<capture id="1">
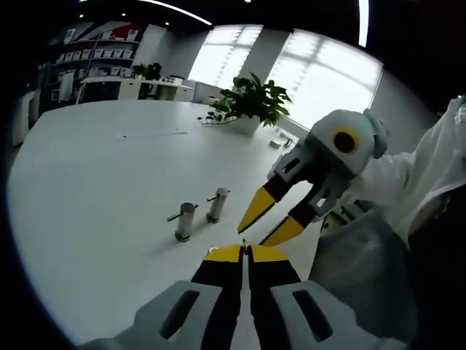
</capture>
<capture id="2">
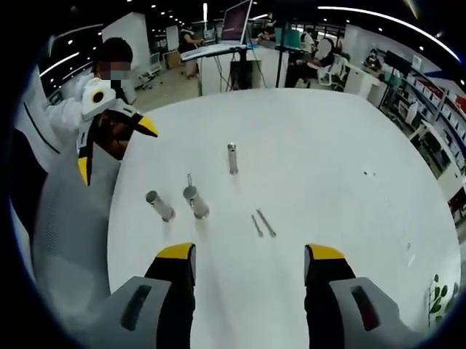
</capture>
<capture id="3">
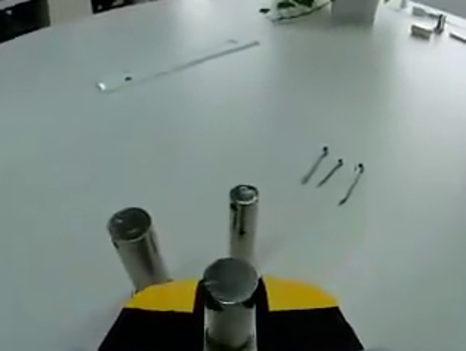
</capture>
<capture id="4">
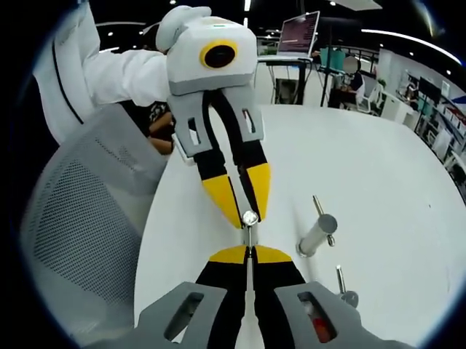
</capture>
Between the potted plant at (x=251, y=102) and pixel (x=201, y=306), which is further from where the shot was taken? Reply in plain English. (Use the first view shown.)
The potted plant at (x=251, y=102) sits farther back.
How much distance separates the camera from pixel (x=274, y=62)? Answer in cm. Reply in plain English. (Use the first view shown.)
It's 214.9 centimeters away.
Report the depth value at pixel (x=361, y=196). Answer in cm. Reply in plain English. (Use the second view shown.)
The depth is 24.8 centimeters.
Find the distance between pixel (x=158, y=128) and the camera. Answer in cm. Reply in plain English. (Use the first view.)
The camera is 49.5 centimeters from pixel (x=158, y=128).
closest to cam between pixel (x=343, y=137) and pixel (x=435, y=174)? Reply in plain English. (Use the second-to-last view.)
pixel (x=435, y=174)
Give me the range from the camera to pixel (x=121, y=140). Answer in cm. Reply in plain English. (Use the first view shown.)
I'd estimate 34.0 centimeters.
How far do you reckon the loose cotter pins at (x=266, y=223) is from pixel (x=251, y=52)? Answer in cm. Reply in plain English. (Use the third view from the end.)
207.9 centimeters or so.
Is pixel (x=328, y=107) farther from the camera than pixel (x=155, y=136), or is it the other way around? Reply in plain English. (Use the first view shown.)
That's pixel (x=328, y=107).
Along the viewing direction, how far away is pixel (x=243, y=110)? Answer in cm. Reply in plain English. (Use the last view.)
It's about 13.2 centimeters away.
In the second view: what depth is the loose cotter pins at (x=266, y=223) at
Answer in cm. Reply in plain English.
The camera is 22.8 centimeters from the loose cotter pins at (x=266, y=223).
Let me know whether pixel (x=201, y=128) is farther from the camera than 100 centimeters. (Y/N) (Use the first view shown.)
N
